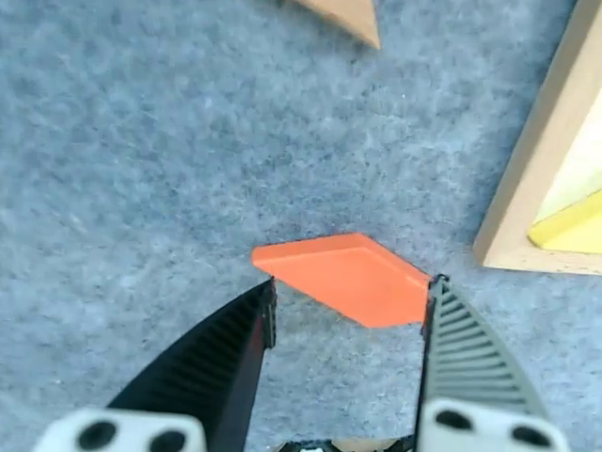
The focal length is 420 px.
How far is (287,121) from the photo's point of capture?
0.110m

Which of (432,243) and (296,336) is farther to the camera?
(296,336)

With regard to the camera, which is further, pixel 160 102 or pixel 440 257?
pixel 440 257

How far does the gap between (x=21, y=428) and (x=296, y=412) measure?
125 millimetres

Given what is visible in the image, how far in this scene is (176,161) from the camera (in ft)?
0.378

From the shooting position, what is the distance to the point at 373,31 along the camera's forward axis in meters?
0.091

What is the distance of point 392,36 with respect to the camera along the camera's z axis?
0.100 meters

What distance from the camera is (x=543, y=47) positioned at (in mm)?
102

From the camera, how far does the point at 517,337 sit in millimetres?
163

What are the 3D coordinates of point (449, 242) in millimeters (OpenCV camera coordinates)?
(47, 5, 136)

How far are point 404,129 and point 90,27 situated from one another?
7.9 centimetres

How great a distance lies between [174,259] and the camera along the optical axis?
0.135m

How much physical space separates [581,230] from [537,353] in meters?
0.069

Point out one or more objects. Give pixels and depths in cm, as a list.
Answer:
- orange parallelogram (343,275): 13.0 cm

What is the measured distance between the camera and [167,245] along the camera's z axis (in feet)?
0.432

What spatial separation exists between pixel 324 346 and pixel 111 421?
98 mm

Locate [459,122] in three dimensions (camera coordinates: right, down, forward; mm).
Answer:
(42, -28, 113)

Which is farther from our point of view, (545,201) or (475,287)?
(475,287)
